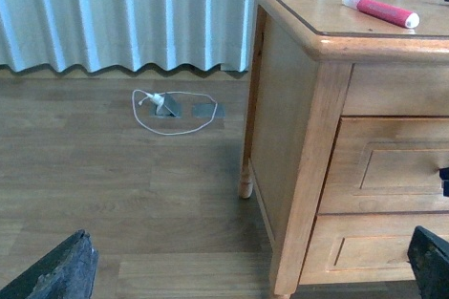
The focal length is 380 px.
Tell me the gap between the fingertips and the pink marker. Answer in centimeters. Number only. 41.1
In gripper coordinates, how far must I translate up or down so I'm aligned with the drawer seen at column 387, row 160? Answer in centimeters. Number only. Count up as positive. -16.1
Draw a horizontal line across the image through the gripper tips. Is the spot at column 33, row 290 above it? no
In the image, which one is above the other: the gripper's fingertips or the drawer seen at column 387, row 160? the drawer seen at column 387, row 160
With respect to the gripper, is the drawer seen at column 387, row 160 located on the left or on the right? right
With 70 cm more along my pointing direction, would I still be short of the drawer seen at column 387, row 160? no
